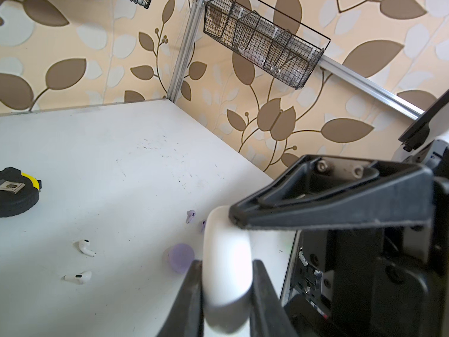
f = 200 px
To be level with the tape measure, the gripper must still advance 19.2 centimetres.
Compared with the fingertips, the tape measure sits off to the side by 33.8 centimetres left.
